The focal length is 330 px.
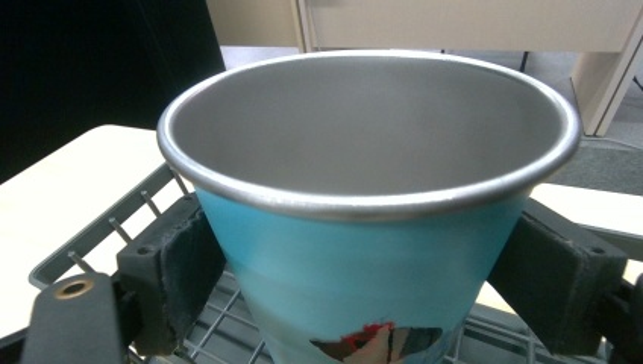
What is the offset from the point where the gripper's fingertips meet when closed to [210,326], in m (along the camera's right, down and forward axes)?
(-0.072, 0.076, 0.074)

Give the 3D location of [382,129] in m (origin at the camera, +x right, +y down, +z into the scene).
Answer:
(0.020, -0.017, 0.109)

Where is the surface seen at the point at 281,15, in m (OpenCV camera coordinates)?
(-0.177, -0.743, 1.471)

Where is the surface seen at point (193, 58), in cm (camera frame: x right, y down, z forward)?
(-49.6, -47.9, 127.6)

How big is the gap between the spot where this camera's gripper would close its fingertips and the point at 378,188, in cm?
1.4

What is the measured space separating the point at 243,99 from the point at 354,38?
1.45m

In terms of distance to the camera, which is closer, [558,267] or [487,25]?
[558,267]

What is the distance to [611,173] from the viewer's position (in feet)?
3.76

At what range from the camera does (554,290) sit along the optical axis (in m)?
0.07

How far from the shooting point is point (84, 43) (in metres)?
0.92

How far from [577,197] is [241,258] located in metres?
0.28

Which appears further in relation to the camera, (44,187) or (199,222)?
(44,187)

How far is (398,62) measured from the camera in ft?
0.32

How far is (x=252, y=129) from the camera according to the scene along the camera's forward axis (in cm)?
9.5

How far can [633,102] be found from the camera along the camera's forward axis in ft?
4.69

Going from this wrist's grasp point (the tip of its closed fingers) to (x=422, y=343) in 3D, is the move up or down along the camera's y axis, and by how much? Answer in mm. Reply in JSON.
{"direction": "down", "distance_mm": 27}

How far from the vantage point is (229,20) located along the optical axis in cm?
158.5

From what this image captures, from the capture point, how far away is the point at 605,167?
1169mm

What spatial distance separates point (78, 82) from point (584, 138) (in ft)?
5.79

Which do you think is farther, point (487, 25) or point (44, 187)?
point (487, 25)

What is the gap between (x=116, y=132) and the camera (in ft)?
1.44

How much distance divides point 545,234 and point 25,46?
1102 mm

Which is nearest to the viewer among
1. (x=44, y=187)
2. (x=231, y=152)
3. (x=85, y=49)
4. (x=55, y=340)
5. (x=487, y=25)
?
(x=55, y=340)

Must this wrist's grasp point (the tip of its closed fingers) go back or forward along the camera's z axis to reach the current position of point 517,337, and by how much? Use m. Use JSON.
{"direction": "forward", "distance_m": 0.037}

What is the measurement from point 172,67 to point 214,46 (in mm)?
238

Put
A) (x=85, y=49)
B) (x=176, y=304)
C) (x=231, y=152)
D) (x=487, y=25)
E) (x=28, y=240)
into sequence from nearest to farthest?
1. (x=176, y=304)
2. (x=231, y=152)
3. (x=28, y=240)
4. (x=85, y=49)
5. (x=487, y=25)

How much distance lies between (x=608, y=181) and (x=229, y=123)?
4.746ft
